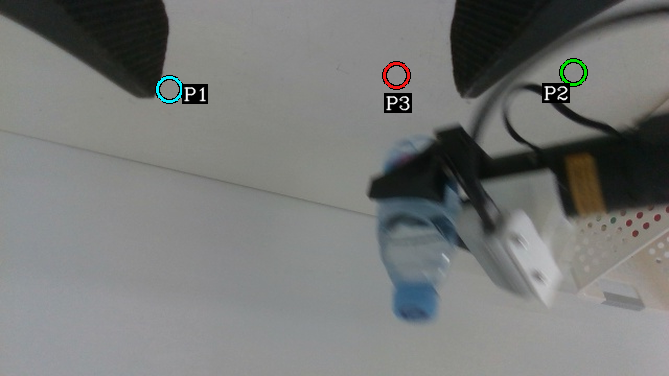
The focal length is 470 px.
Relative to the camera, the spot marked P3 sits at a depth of 0.53 m.
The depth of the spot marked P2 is 0.53 m.
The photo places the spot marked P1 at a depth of 0.53 m.
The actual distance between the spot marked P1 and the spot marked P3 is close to 0.26 m.
